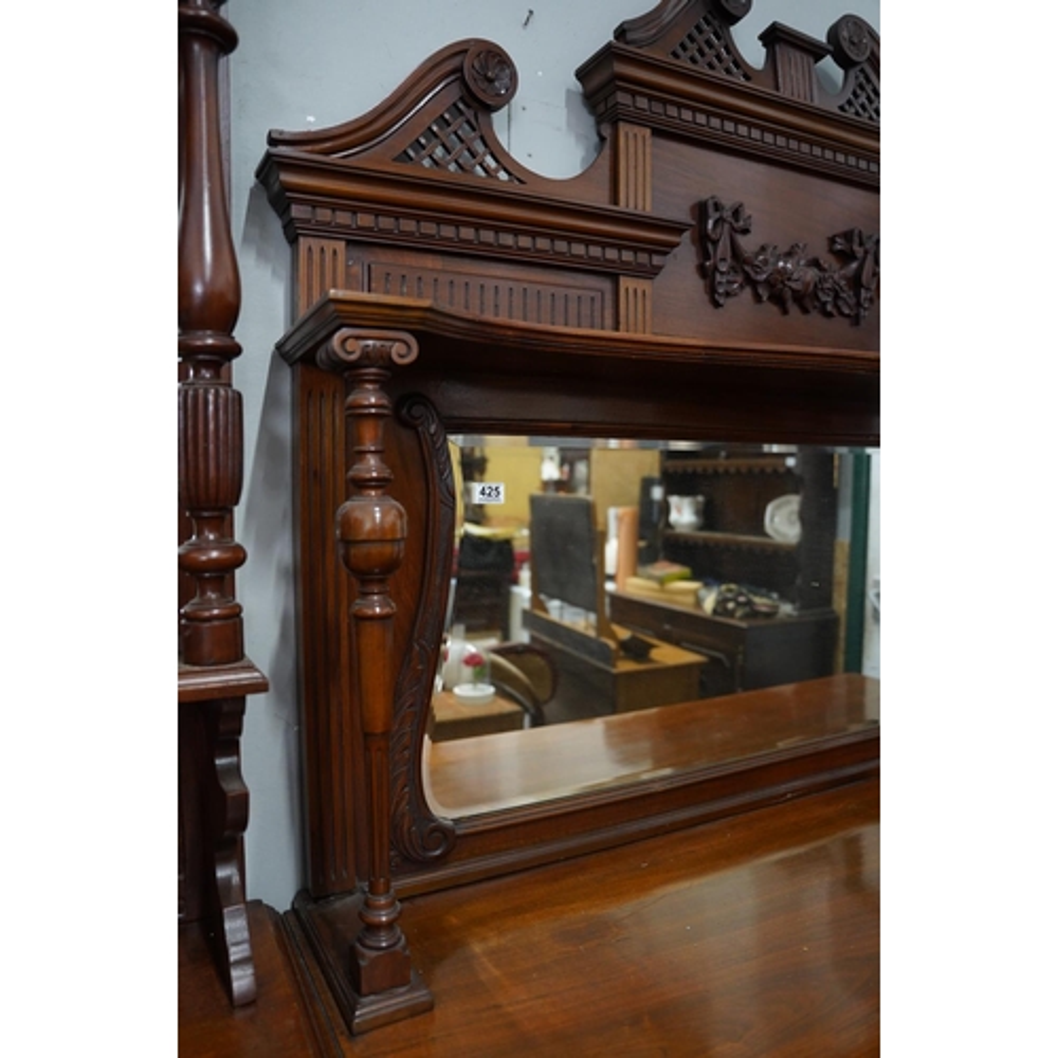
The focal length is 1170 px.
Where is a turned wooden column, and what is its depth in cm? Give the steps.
Pixel: (375, 659)
Edges: (362, 335), (381, 1020)
Apparent span = √((381 - 362)² + (1020 - 335)²) = 685 px
Actual span ≈ 70.4 cm
Distance from the camera = focal length × actual span / apparent span = 1170 × 70.4 / 685 = 120.2 cm
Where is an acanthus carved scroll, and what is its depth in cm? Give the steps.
Pixel: (422, 654)
Edges: (413, 862), (434, 409)
Apparent span = √((434 - 413)² + (862 - 409)²) = 453 px
Actual span ≈ 56.6 cm
Distance from the camera = focal length × actual span / apparent span = 1170 × 56.6 / 453 = 146.2 cm
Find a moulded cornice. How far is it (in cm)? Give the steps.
Pixel: (551, 337)
Edges: (301, 320), (877, 367)
Apparent span = √((877 - 301)² + (367 - 320)²) = 578 px
Actual span ≈ 64.8 cm
Distance from the camera = focal length × actual span / apparent span = 1170 × 64.8 / 578 = 131.2 cm
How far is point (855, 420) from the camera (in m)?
1.85
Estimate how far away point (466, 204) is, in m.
1.46
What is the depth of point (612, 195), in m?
1.57
